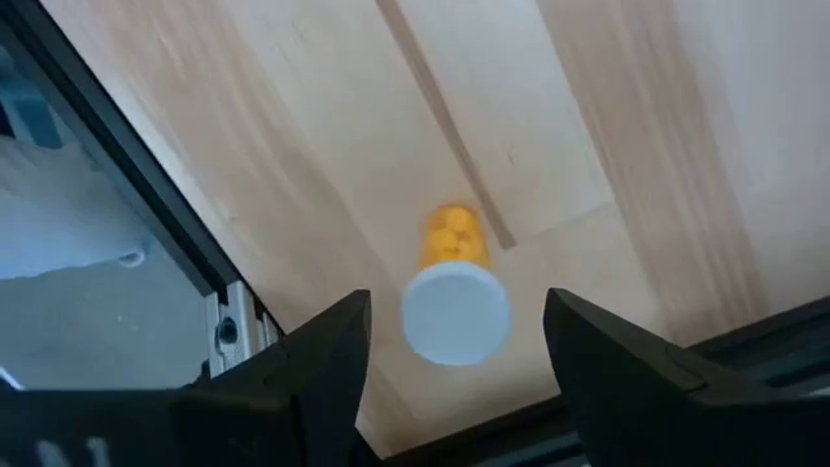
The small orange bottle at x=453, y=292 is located 0.015 m from the end effector's fingertips.
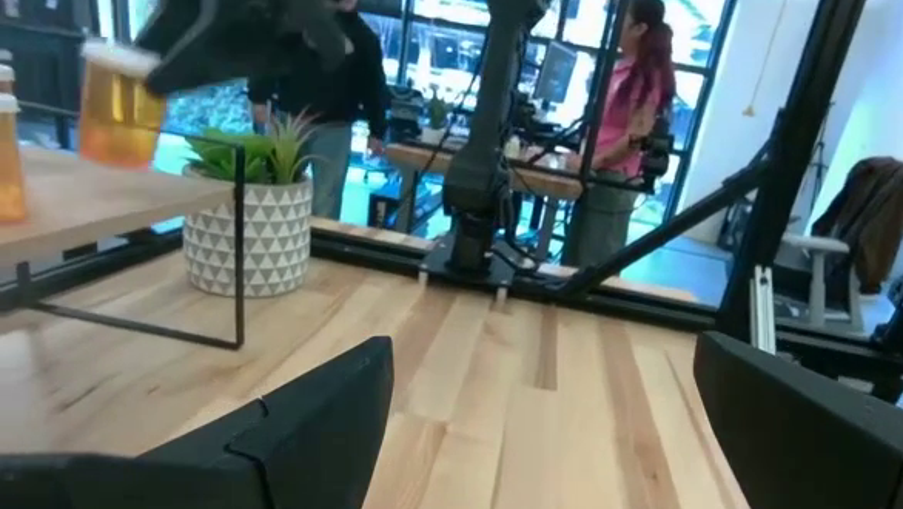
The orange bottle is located 0.311 m from the end effector's fingertips.
